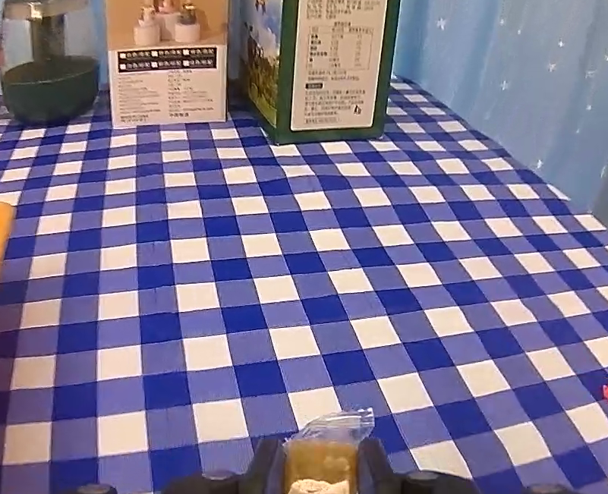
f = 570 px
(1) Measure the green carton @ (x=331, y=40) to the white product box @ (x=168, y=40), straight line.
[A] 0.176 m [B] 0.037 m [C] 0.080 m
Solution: [A]
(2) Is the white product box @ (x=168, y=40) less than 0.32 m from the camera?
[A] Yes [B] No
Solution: [B]
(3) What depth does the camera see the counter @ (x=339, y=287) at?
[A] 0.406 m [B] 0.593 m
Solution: [A]
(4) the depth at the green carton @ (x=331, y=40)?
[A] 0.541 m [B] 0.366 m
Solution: [A]
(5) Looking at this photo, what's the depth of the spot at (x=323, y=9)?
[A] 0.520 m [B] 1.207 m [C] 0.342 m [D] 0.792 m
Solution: [A]
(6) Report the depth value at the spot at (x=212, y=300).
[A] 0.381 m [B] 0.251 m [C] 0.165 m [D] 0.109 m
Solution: [A]
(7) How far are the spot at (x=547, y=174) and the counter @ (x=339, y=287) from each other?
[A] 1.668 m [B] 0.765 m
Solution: [B]
